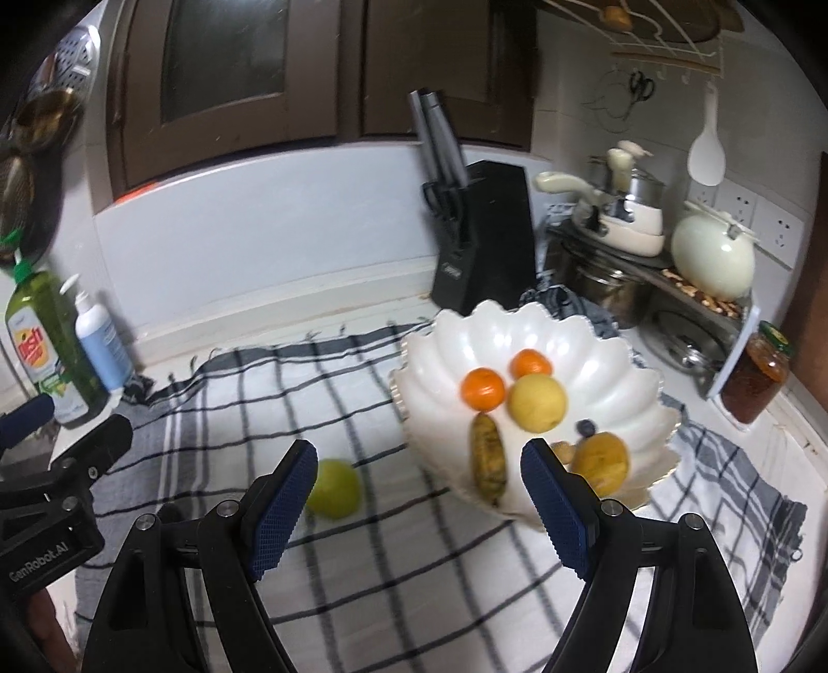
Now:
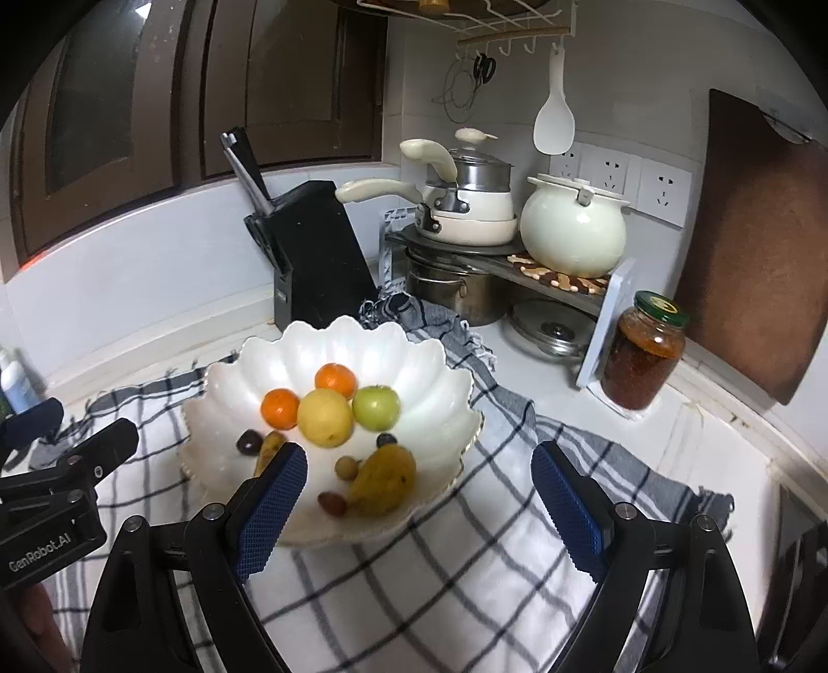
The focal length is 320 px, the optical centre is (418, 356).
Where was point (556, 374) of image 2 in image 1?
[687, 382]
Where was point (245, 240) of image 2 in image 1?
[409, 208]
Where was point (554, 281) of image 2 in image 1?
[704, 301]
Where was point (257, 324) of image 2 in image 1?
[411, 296]
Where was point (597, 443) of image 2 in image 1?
[728, 447]
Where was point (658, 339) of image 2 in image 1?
[772, 365]
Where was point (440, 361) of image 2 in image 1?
[626, 359]
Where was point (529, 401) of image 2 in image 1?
[683, 405]
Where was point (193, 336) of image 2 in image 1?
[337, 300]
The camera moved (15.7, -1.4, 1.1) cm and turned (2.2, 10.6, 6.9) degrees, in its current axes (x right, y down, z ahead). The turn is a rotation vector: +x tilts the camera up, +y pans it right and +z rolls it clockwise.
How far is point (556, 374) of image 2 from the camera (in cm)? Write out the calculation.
Same point in image 1: (687, 382)
Lens distortion: too large to triangulate
Depth by eye ≈ 43.4 cm
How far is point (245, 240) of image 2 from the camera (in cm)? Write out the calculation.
Same point in image 1: (409, 208)
Lens distortion: too large to triangulate
Depth by eye ≈ 43.7 cm
